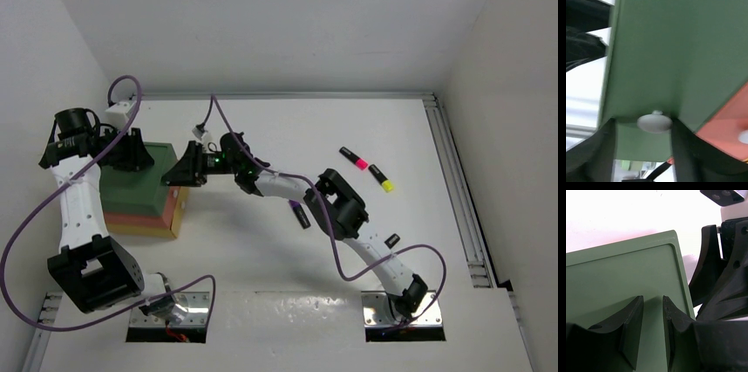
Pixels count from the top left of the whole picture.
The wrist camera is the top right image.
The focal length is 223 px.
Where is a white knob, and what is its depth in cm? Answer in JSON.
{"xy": [654, 120], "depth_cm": 13.7}
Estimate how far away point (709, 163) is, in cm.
7.3
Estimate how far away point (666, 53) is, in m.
0.098
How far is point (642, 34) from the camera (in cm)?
8.9
